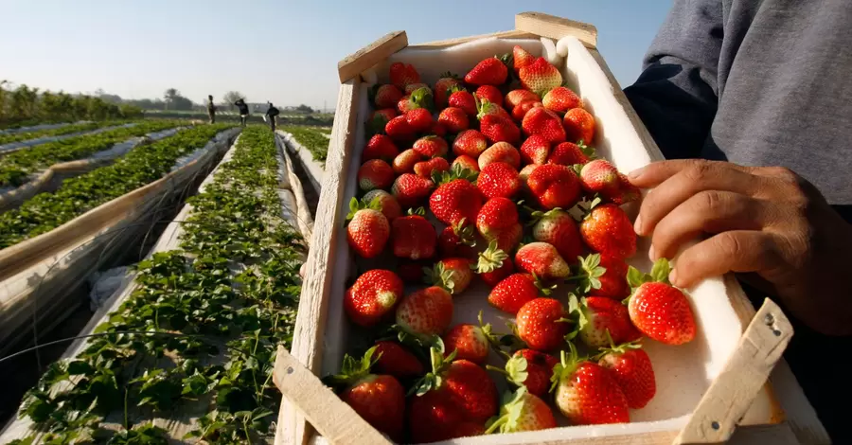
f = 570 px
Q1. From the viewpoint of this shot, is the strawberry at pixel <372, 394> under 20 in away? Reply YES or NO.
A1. YES

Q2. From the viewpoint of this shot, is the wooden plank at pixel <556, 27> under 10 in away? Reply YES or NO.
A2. NO

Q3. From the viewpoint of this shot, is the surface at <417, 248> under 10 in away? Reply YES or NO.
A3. NO

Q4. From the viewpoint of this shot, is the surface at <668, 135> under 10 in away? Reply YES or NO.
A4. NO

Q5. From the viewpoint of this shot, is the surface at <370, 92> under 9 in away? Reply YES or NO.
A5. NO

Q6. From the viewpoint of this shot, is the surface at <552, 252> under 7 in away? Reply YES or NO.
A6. NO

